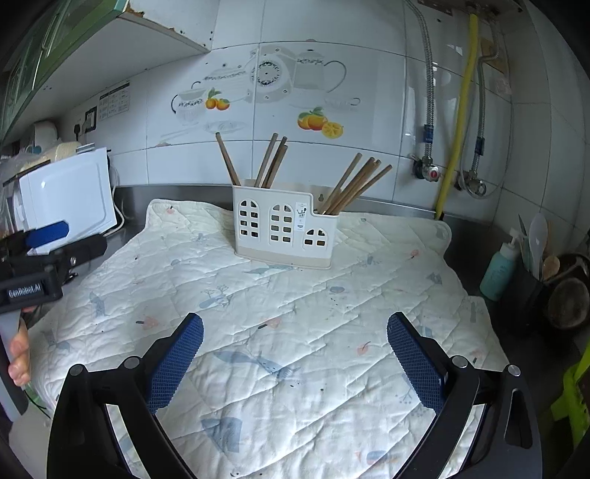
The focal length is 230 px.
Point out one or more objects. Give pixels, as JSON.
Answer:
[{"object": "teal bottle", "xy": [498, 271]}]

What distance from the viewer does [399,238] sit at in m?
0.491

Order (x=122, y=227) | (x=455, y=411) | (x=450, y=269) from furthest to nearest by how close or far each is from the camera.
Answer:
(x=122, y=227) → (x=450, y=269) → (x=455, y=411)

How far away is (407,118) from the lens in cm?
41.2

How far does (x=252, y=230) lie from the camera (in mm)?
422

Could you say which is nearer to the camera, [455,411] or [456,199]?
[455,411]

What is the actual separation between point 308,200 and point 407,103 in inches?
12.96

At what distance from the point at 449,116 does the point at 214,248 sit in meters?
0.617

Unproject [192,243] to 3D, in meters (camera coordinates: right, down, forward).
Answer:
(-0.230, 0.008, 0.479)

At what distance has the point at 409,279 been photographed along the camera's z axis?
406 millimetres

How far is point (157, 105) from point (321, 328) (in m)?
0.658

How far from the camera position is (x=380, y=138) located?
1.456 ft

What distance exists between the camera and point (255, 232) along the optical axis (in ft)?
1.380

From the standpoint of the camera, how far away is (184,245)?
0.467 metres

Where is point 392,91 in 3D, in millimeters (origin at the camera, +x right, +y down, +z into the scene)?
(213, -327, 392)

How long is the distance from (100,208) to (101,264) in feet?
0.699

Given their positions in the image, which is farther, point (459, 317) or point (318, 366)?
point (459, 317)

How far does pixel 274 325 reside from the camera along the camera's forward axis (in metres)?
0.289
